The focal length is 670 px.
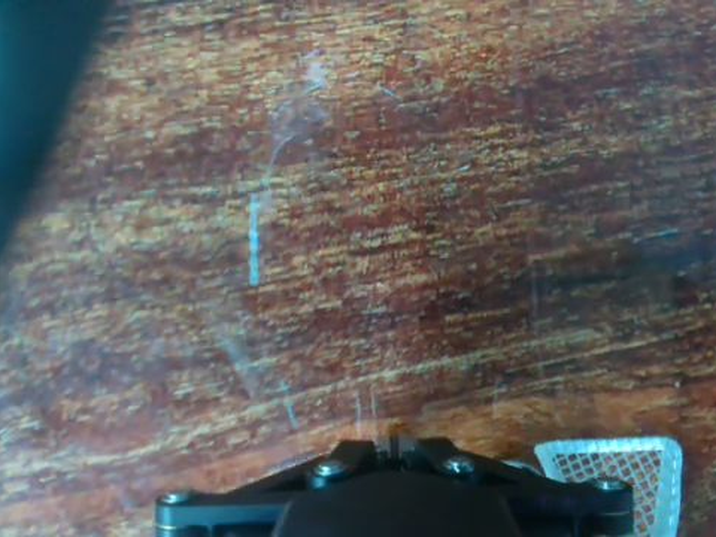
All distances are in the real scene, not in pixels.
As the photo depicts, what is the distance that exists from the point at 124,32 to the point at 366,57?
0.078m

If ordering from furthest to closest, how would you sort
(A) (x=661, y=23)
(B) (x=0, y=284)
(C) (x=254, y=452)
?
(C) (x=254, y=452)
(B) (x=0, y=284)
(A) (x=661, y=23)

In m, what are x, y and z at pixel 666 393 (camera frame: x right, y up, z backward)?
(0.123, -0.050, -0.263)

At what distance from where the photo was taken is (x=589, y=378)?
10.26 inches

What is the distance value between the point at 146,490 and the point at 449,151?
174mm

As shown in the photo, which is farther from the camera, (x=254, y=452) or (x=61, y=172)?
(x=254, y=452)

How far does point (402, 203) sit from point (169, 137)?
8.2cm

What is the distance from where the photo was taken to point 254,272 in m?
0.246

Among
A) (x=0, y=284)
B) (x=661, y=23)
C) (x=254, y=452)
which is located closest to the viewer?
(x=661, y=23)

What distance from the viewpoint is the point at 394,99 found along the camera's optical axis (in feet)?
0.755

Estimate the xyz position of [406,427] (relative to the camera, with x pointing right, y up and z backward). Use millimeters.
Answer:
(19, -63, -265)

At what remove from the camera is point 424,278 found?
248mm

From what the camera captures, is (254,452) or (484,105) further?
(254,452)

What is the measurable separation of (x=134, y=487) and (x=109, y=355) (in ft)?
0.181

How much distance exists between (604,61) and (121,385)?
8.23 inches

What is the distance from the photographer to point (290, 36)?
0.737 feet

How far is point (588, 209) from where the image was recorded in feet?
0.792

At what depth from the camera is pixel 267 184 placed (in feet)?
0.781

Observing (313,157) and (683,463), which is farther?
(683,463)

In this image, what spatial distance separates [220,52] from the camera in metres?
0.226

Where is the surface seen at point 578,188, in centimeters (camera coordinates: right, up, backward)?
(8.0, 2.9, -23.9)

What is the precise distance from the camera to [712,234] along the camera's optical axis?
0.804ft
